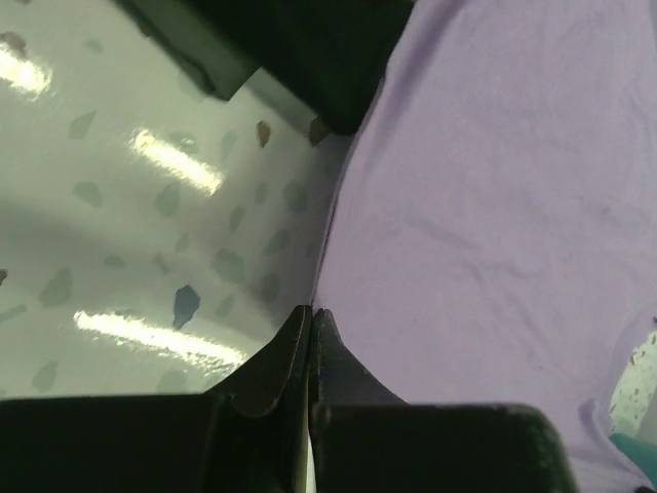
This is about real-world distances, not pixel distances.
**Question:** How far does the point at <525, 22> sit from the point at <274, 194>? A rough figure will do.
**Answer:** 20 cm

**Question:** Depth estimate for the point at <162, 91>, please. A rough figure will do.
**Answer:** 17 cm

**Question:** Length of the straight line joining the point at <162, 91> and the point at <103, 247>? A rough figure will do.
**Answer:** 7 cm

